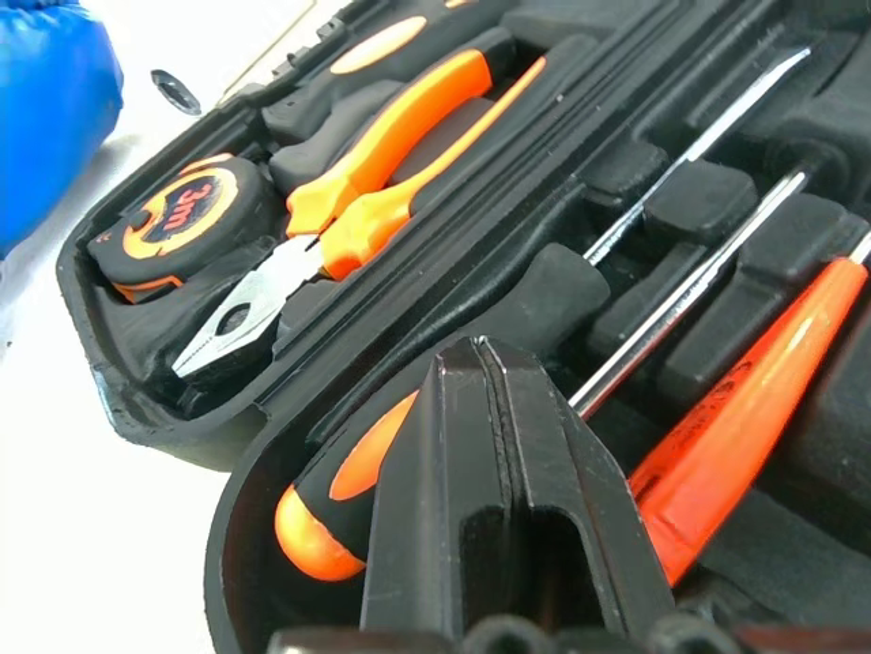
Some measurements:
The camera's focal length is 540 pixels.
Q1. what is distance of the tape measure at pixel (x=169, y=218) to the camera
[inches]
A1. 6.3 inches

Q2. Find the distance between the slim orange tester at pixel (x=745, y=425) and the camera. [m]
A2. 0.073 meters

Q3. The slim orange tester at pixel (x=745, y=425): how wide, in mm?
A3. 11 millimeters

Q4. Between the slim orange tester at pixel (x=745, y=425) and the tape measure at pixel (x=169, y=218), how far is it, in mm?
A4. 157 millimeters

